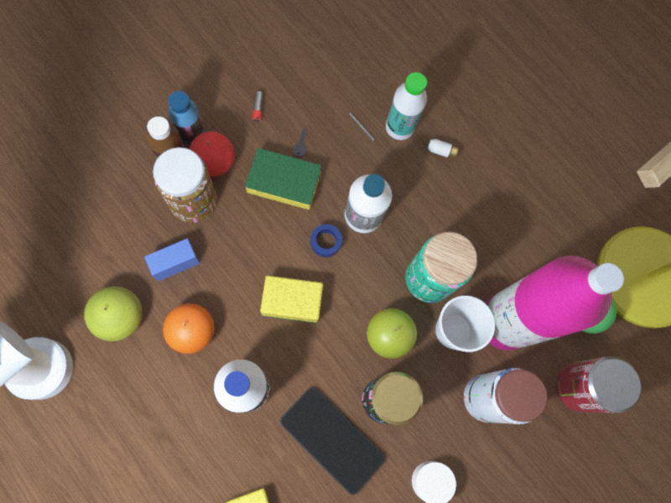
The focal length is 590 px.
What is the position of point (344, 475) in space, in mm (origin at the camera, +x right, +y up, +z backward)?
(12, -315, -831)

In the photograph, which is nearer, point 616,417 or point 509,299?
point 509,299

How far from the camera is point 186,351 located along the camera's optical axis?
82.9 centimetres

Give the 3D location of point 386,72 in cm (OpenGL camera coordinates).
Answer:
(8.7, 30.7, -101.5)

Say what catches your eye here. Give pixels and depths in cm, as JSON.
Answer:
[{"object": "key", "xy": [300, 146], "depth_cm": 96.5}, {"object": "sponge", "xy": [283, 178], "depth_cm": 92.1}, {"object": "jar", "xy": [441, 267], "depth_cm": 78.9}, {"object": "cap", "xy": [434, 482], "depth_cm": 81.5}]

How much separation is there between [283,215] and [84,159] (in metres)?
0.329

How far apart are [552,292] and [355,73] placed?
533 millimetres

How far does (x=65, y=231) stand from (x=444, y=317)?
59.4cm

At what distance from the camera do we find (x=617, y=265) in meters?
0.931

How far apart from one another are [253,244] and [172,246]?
124mm

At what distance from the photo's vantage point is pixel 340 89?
100.1 centimetres

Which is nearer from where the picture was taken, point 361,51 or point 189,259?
point 189,259

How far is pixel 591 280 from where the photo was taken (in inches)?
24.46

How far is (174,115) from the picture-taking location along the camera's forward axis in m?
0.877

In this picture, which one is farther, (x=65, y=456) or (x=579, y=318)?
(x=65, y=456)

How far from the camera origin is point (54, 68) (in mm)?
976

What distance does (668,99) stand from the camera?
3.406 ft

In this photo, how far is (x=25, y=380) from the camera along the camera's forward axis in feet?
2.500
